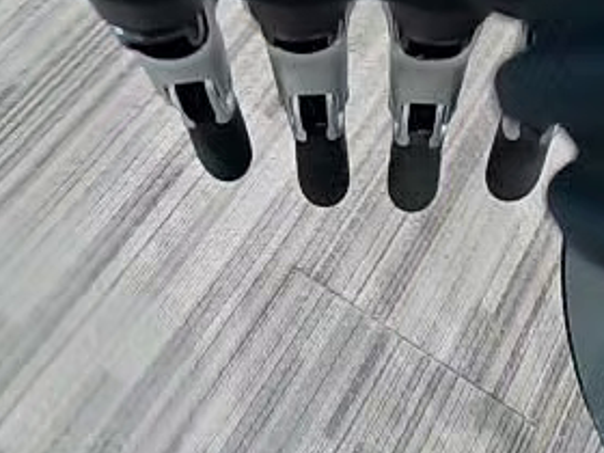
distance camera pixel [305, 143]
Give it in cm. Roughly 19.4 cm
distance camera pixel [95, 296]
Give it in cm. Roughly 57.4 cm
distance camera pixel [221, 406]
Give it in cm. Roughly 55.7 cm
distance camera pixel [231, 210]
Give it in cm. Roughly 62.6 cm
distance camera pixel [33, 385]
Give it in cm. Roughly 54.1 cm
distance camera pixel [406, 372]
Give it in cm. Roughly 60.0 cm
